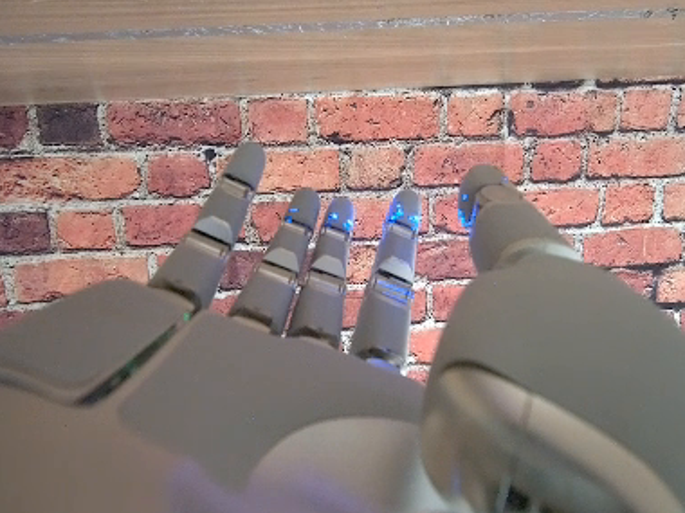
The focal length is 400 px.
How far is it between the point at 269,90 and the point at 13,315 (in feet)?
1.637

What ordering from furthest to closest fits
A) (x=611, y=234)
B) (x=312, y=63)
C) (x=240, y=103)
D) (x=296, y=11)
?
(x=611, y=234) → (x=240, y=103) → (x=312, y=63) → (x=296, y=11)

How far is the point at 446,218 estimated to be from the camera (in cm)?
63.2

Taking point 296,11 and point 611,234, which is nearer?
point 296,11

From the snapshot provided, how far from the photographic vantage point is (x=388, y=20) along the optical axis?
0.319 metres

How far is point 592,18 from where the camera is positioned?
0.338m

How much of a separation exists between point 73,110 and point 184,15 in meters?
0.387

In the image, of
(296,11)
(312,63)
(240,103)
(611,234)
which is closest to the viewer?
(296,11)

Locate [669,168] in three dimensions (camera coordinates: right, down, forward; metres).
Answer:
(0.540, -0.135, 0.645)

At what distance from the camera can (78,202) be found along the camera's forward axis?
59.2 centimetres

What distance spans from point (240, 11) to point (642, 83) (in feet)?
2.109

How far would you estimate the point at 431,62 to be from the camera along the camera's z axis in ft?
1.488

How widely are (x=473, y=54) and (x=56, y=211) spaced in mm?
601

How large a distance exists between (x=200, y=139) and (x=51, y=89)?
0.178 m

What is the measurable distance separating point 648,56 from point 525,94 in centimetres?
15.5

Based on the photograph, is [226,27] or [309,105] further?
[309,105]

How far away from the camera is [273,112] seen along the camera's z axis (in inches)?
22.92

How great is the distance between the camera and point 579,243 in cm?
65.7

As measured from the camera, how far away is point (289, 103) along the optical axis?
58.1 cm

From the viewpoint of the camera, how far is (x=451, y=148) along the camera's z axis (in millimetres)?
611

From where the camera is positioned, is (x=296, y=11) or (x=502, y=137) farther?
(x=502, y=137)

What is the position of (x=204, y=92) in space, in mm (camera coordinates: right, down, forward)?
(-186, -206, 539)

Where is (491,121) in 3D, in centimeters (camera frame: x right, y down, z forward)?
(23.0, -19.4, 60.7)
